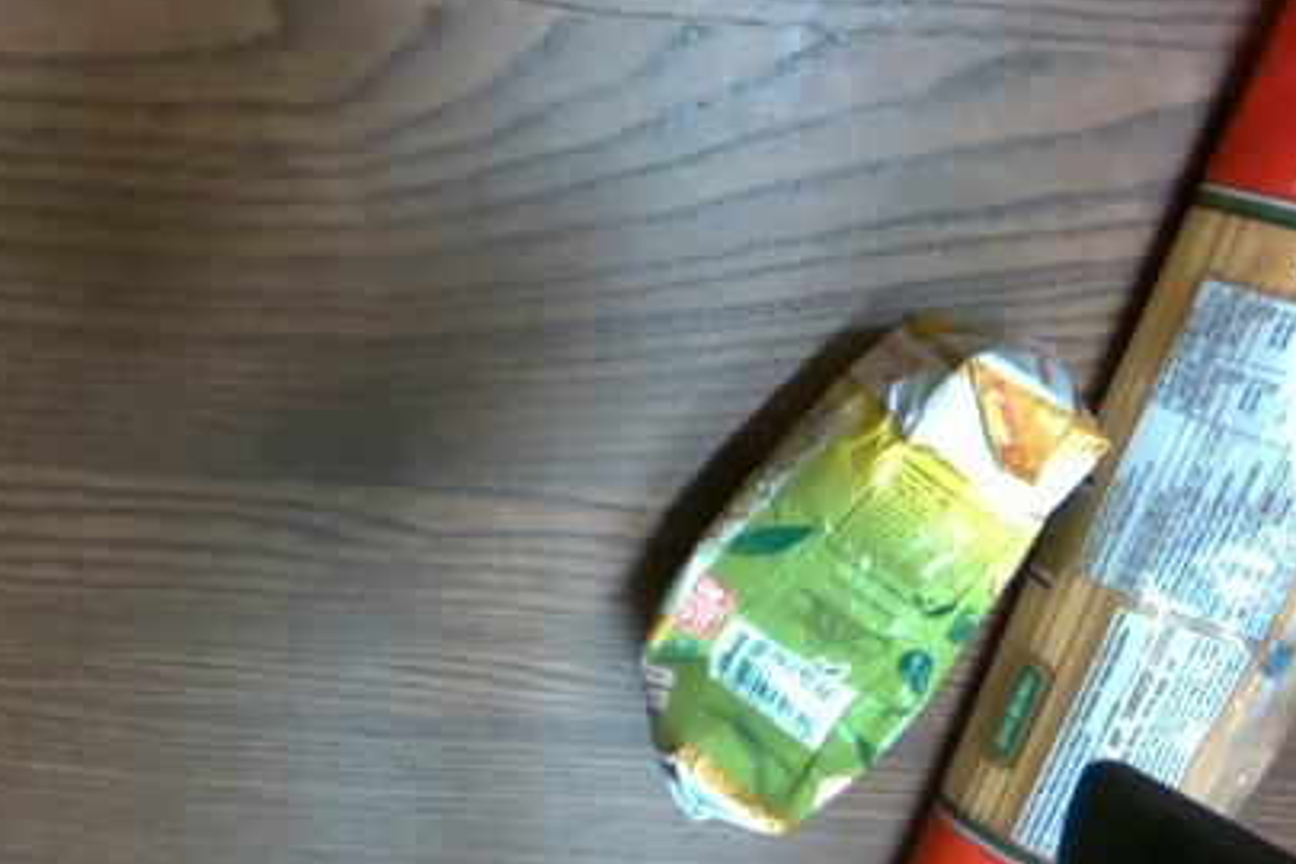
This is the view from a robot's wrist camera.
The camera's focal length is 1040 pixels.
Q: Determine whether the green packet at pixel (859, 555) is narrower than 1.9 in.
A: no
